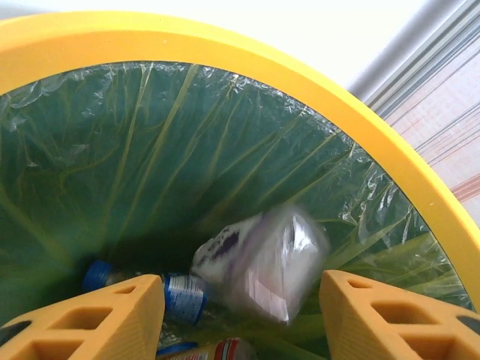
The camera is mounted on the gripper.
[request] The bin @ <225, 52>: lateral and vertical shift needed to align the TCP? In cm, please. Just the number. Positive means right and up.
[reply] -0.8, +6.4
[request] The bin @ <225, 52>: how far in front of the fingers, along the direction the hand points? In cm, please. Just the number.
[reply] 10.9
